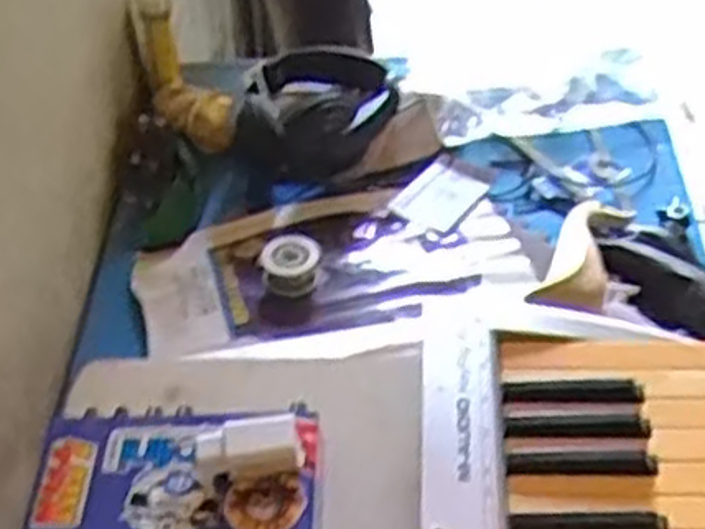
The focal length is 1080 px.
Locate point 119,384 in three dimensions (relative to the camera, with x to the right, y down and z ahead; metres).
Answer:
(-0.163, 0.084, 0.752)

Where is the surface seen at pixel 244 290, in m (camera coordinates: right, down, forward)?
(-0.101, 0.025, 1.008)

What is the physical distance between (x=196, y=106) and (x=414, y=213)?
276 millimetres

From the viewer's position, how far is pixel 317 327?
37.34 inches

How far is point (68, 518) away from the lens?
24.82 inches

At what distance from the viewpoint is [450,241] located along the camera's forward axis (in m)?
1.042

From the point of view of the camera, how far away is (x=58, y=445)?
669 mm

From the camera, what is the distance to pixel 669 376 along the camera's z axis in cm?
65.9

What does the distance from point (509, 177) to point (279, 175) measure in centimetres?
23.4

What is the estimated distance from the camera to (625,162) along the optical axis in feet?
3.628

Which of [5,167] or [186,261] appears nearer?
[5,167]

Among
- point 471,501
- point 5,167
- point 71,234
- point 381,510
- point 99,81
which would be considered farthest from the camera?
point 99,81

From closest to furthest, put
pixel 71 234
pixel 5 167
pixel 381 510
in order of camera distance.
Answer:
pixel 381 510 < pixel 5 167 < pixel 71 234

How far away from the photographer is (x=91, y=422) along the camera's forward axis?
68.4cm

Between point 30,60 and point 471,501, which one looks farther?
point 30,60

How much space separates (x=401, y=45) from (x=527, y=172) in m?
1.663

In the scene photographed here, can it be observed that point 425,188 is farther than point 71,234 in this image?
Yes

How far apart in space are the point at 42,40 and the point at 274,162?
0.831 ft

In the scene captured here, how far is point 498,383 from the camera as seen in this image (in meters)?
0.649

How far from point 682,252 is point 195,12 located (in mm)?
785

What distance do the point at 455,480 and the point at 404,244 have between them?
45.5 centimetres

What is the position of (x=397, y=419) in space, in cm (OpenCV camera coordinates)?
(3.0, 10.1, 70.7)

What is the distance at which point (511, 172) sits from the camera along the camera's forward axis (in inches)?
43.44
